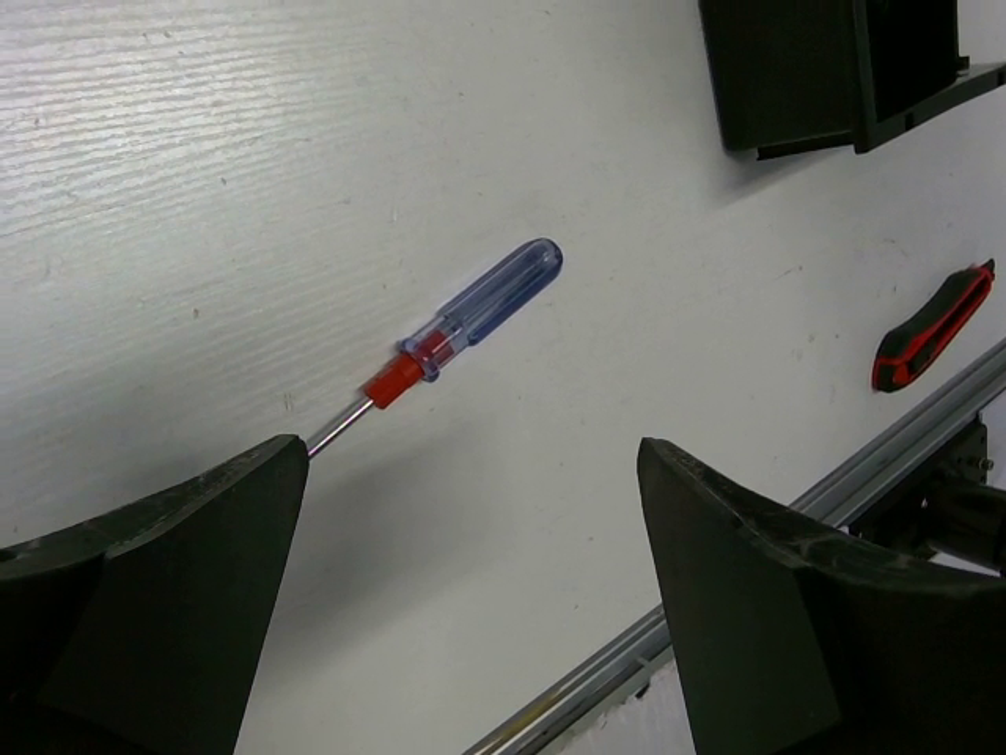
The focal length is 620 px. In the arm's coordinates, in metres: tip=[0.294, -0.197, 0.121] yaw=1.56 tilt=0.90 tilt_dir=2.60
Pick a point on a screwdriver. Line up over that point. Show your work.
Screwdriver: at (462, 323)
Where the gripper would land: (330, 393)
Error right in the image: about 0.051 m
Error up in the image: about 0.027 m
Image right, in the arm's axes = (cos(yaw), sin(yaw)) = (cos(1.56), sin(1.56)) = (0.011, 1.000)
Image up, in the arm's axes = (-sin(yaw), cos(yaw)) = (-1.000, 0.011)
Move = error right * image right + error up * image up = 0.051 * (0.011, 1.000) + 0.027 * (-1.000, 0.011) = (-0.026, 0.051) m
Goal = tip + move = (0.294, -0.197) + (-0.026, 0.051) = (0.268, -0.146) m
Distance to move = sqrt((-0.026)^2 + 0.051^2) = 0.057 m
Lined up to begin with (within 0.02 m)? 0.057 >= 0.02, so no
